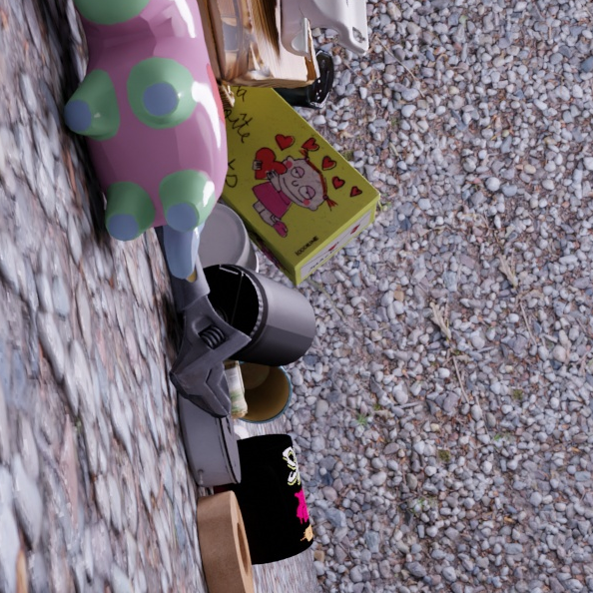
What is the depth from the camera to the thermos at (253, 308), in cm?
87.0
